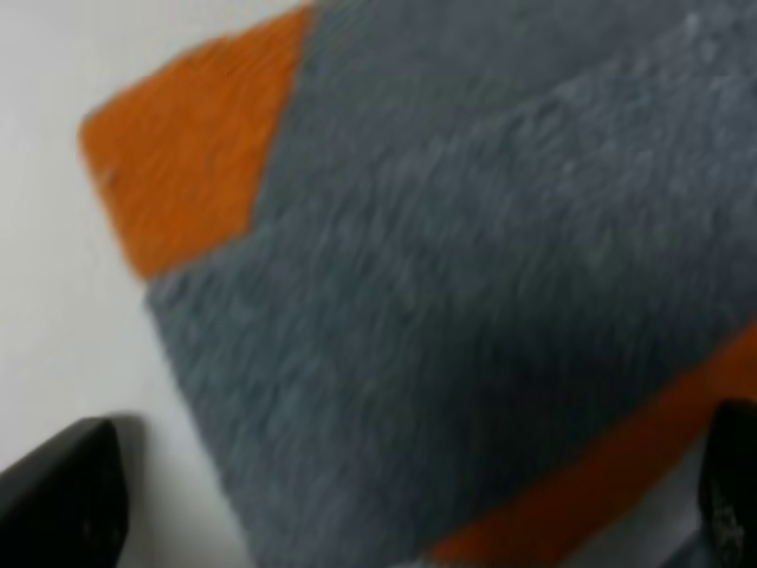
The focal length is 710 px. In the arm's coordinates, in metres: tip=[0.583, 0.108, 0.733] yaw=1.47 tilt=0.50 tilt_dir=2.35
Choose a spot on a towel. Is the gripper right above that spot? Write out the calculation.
Towel: pixel (473, 308)
Where the gripper would land: (405, 463)
Error right in the image ~ 0.007 m
Error up in the image ~ 0.028 m
Image right, in the arm's axes = (cos(yaw), sin(yaw)) = (cos(1.47), sin(1.47)) = (0.101, 0.995)
Image up, in the arm's axes = (-sin(yaw), cos(yaw)) = (-0.995, 0.101)
Move = error right * image right + error up * image up = 0.007 * (0.101, 0.995) + 0.028 * (-0.995, 0.101) = (-0.027, 0.010) m
New position = tip + move = (0.583, 0.108) + (-0.027, 0.010) = (0.556, 0.118) m
Length of the move = sqrt((-0.027)**2 + 0.010**2) = 0.029 m
Lined up (within 0.02 m)? 0.029 >= 0.02, so no
